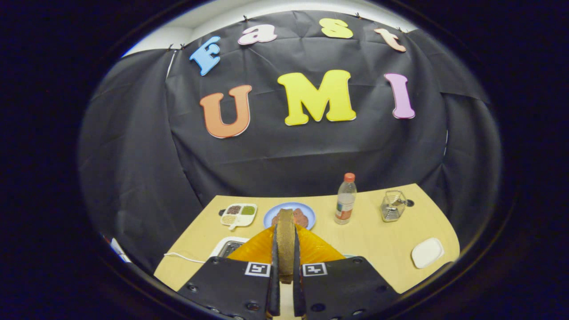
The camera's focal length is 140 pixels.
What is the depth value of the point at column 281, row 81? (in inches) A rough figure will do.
24 inches
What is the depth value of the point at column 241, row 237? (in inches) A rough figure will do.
18 inches
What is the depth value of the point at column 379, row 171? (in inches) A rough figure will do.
28 inches
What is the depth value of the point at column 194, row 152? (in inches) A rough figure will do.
28 inches
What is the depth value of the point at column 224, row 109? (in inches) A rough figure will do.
26 inches
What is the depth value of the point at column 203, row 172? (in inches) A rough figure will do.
31 inches
